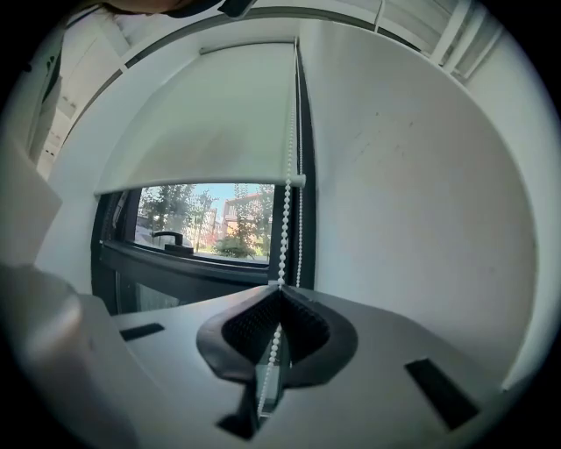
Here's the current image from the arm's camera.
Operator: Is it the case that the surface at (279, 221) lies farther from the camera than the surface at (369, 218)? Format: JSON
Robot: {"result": true}
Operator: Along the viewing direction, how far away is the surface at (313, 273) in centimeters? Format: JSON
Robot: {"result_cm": 20.6}
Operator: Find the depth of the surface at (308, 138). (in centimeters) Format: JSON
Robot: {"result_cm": 26.0}
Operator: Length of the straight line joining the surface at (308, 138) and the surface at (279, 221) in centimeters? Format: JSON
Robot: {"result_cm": 19.3}
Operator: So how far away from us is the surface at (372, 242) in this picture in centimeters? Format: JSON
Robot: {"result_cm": 7.7}
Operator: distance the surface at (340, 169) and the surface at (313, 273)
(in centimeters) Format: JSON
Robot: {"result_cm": 16.0}
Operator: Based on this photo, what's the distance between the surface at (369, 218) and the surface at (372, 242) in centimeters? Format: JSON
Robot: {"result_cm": 1.6}
